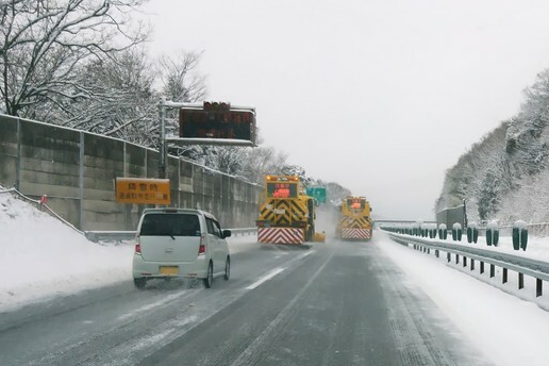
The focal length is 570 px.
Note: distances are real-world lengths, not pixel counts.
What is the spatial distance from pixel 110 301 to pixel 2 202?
834 centimetres

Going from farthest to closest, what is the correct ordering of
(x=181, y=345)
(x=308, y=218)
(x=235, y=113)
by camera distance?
(x=308, y=218) → (x=235, y=113) → (x=181, y=345)

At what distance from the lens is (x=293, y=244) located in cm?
3199

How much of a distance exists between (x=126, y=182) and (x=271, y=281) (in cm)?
1078

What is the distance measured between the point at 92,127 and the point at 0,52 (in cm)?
1173

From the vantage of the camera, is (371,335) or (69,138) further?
(69,138)

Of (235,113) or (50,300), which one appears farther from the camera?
(235,113)

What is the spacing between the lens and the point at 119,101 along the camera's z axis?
29.7 m

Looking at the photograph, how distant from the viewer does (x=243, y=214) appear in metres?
47.8

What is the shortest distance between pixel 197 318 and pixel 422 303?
428 cm

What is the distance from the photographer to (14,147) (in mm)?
18042

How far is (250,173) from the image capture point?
79047mm

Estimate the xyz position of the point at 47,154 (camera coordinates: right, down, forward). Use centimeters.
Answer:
(-764, -95, 1940)

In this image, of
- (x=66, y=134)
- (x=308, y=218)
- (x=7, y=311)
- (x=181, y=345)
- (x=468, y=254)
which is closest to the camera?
(x=181, y=345)

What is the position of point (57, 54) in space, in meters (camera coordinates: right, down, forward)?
(-10.89, -6.45, 29.03)

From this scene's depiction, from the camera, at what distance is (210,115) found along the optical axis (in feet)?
94.0

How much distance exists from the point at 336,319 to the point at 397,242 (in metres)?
34.3

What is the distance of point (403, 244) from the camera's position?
37.6m

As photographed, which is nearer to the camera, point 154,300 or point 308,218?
point 154,300

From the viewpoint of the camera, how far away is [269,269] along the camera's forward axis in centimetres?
1750

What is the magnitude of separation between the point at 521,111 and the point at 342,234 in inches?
1548

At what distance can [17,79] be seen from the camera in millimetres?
32482

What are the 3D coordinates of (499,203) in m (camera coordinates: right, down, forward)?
(29.36, 2.71, 73.84)
